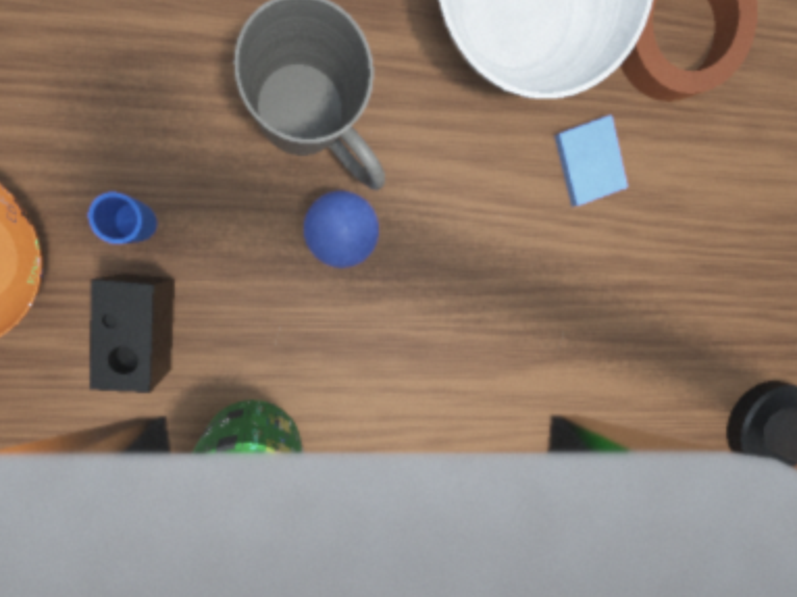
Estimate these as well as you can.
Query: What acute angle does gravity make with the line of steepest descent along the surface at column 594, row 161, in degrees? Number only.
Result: 90
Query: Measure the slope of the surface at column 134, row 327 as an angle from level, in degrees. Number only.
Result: 0
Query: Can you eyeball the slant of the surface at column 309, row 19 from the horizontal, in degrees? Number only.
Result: 85
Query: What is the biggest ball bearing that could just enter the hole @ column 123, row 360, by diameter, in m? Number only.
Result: 0.019
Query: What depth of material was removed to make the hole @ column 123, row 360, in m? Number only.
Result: 0.020
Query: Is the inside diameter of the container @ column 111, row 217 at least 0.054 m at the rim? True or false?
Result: False.
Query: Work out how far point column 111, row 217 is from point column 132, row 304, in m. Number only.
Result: 0.081
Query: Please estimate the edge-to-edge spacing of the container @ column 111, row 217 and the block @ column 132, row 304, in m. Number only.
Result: 0.024
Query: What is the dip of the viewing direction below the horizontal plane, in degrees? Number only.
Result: 76
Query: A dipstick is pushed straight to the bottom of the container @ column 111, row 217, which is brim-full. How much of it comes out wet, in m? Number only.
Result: 0.043
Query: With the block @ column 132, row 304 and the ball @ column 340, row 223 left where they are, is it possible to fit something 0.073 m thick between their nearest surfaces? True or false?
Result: True.
